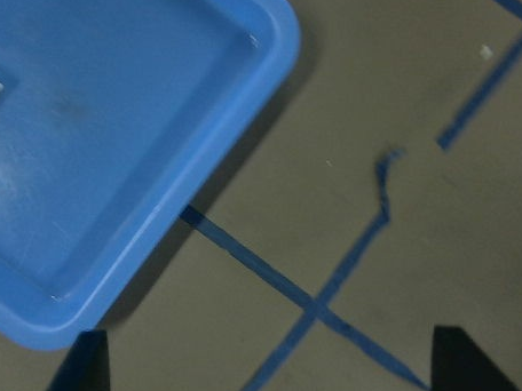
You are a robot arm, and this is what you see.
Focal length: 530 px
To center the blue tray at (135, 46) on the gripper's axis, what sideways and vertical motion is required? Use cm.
7.4cm left and 10.6cm up
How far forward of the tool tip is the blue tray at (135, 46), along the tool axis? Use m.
0.196m
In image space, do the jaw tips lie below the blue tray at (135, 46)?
yes
